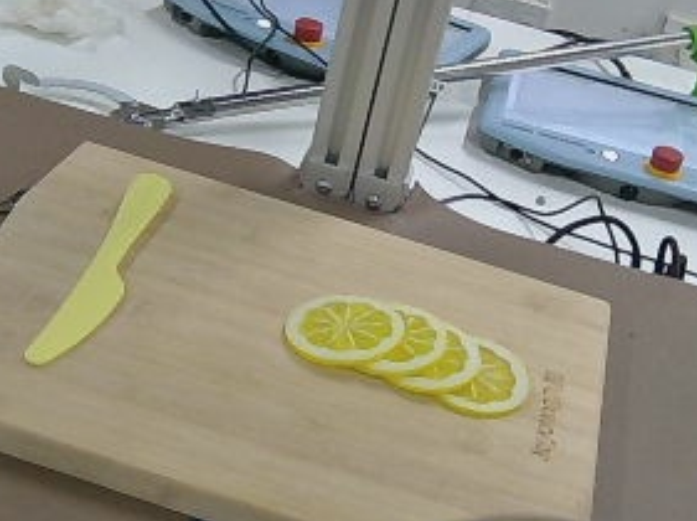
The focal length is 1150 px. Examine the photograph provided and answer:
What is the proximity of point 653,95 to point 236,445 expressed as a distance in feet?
2.647

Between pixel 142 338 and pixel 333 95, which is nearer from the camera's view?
pixel 142 338

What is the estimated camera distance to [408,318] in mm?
590

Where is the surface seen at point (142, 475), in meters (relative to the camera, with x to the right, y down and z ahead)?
(-0.085, 0.088, 0.488)

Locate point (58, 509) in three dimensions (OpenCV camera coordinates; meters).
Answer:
(-0.118, 0.101, 0.484)

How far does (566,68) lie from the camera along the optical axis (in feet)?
3.950

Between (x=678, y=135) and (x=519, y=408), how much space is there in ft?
2.050

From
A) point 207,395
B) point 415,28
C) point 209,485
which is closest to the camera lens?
point 209,485

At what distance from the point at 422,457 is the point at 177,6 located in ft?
2.449

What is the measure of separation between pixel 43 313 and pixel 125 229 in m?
0.080

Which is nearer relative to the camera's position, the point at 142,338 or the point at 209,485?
the point at 209,485

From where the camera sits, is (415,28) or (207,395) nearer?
(207,395)

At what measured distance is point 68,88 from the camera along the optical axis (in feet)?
3.284

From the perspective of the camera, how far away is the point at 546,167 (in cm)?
103.7

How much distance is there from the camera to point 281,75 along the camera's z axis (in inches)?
43.02

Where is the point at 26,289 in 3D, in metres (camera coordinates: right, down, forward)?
(-0.155, 0.013, 0.568)

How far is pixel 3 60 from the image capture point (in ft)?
3.355

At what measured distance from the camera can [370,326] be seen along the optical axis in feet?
1.903

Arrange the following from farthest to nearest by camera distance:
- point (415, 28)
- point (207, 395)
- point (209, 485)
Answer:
point (415, 28) > point (207, 395) > point (209, 485)

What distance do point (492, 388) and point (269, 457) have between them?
0.405ft

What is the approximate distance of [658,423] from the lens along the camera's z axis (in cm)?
60.4

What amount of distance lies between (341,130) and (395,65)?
0.181 feet

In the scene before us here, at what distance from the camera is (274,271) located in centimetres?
62.0
